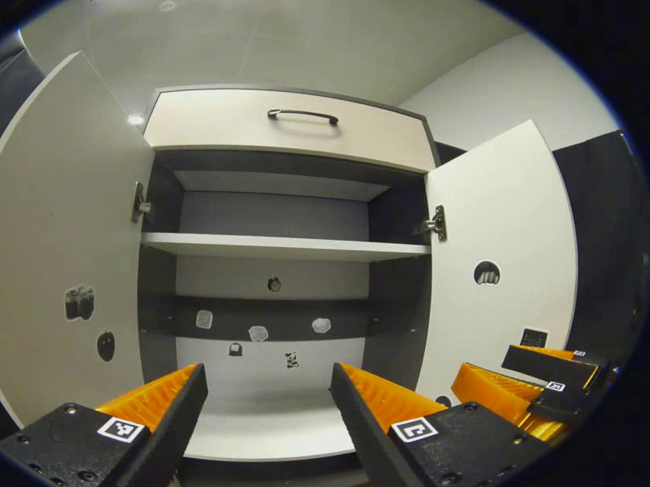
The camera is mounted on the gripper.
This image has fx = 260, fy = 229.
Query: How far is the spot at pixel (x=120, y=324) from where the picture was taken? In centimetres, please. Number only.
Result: 20.9
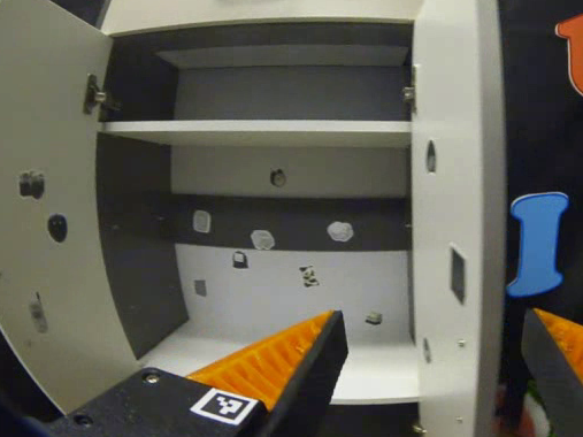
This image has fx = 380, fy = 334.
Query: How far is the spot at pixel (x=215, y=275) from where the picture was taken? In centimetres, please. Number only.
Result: 79.3
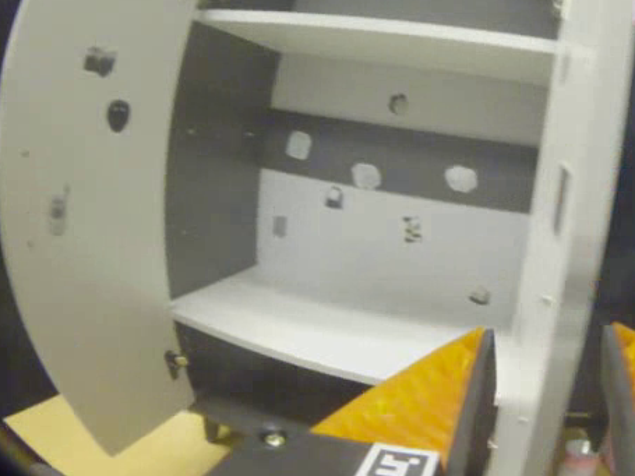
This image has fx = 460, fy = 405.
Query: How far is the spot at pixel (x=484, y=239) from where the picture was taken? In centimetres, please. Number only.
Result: 67.3
